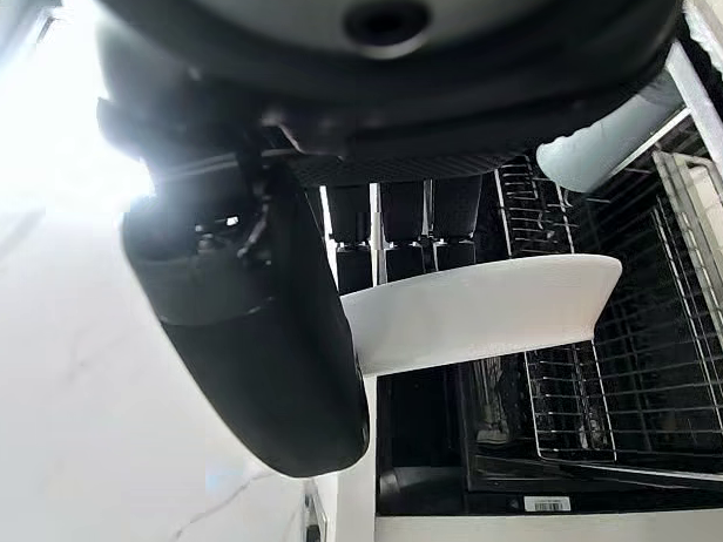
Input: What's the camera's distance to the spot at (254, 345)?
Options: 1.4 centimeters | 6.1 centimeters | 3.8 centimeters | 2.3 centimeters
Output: 6.1 centimeters
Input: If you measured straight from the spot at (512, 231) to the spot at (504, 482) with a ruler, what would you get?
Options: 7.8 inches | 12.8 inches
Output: 12.8 inches
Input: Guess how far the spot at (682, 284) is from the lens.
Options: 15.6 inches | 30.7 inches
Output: 15.6 inches
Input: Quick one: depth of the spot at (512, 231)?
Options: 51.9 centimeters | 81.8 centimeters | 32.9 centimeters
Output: 51.9 centimeters
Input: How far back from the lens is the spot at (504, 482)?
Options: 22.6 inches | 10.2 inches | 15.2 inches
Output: 15.2 inches
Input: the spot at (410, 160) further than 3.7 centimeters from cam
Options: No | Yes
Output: Yes
